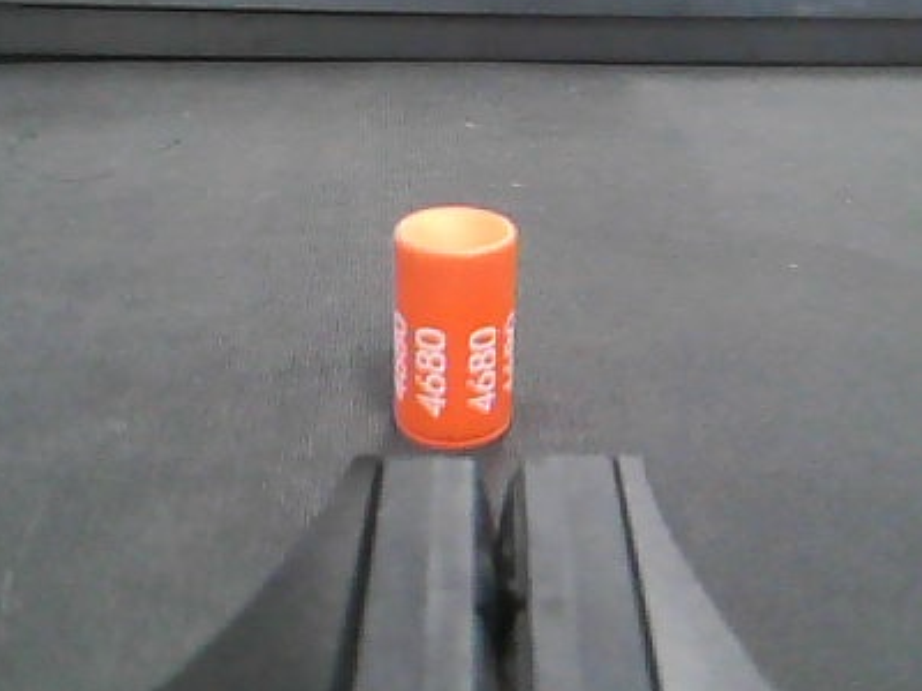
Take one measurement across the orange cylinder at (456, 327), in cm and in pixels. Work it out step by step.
True size ≈ 4.2 cm
Edges: (395, 327), (512, 327)
Apparent size = 512 - 395 = 117 px
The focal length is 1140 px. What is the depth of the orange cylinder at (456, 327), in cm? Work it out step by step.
Depth = focal length * true size / apparent size = 1140 * 4.2 / 117 = 40.9 cm
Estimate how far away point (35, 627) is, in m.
0.333
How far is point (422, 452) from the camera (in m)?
0.422
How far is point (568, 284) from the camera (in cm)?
55.5
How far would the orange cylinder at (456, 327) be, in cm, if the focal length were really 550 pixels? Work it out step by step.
Depth = focal length * true size / apparent size = 550 * 4.2 / 117 = 19.7 cm
